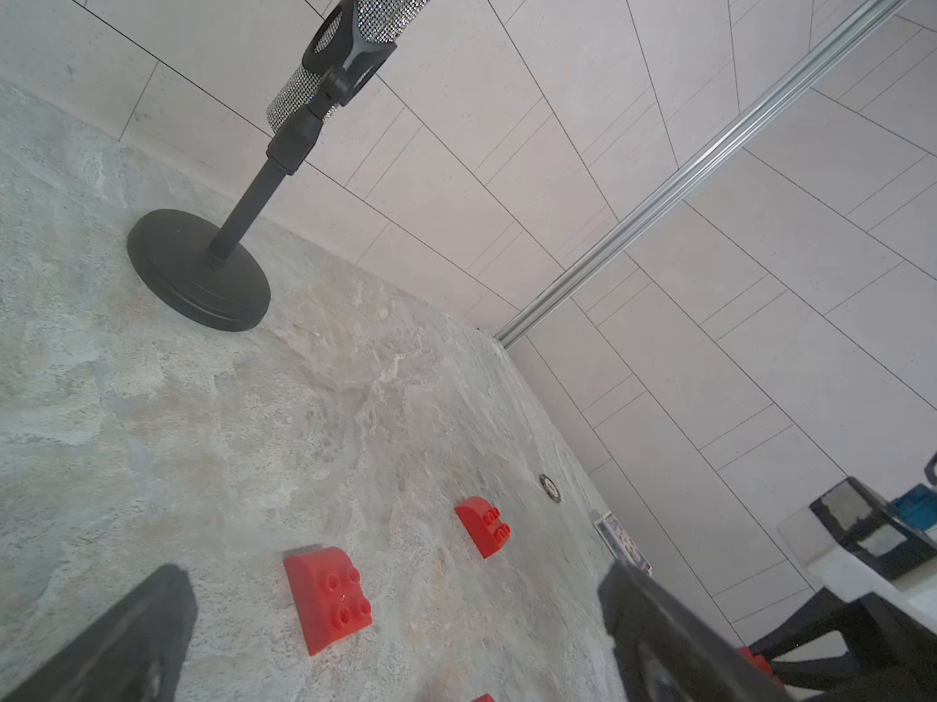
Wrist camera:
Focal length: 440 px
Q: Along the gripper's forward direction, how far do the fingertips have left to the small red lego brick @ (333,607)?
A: 7.6 centimeters
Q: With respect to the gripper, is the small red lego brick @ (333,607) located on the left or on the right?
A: Left
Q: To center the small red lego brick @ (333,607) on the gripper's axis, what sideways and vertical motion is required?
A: 3.5 centimeters left, 13.1 centimeters down
